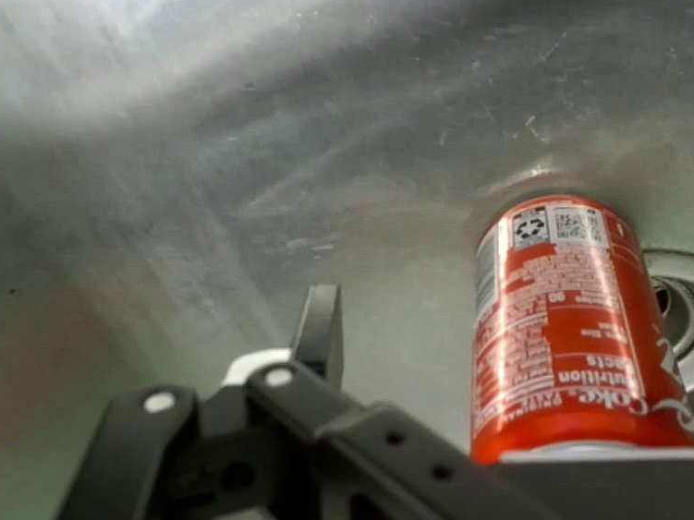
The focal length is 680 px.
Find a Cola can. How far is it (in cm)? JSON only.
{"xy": [569, 330], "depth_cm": 16.4}
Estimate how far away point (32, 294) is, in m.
0.209
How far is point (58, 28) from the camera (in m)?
0.213
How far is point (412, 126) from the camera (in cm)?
21.8
